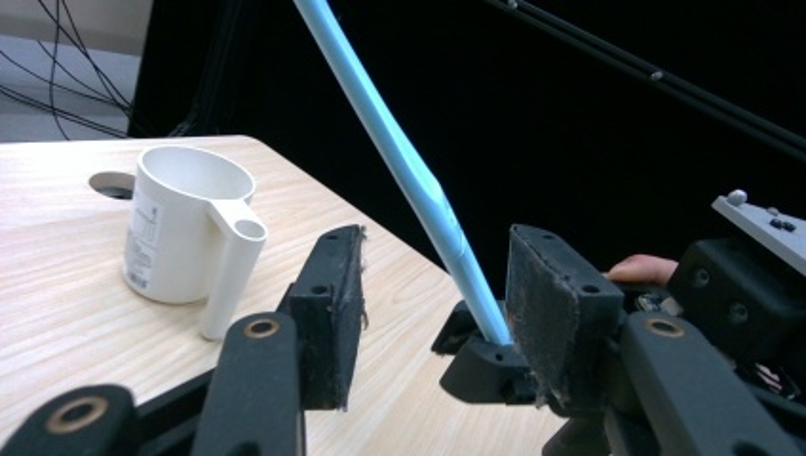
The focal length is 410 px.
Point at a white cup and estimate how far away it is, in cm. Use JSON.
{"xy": [196, 230], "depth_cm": 26.6}
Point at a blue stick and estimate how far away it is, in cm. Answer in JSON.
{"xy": [491, 327], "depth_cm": 13.9}
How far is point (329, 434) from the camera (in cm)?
27.6
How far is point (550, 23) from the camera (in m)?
0.84
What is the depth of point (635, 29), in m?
0.80
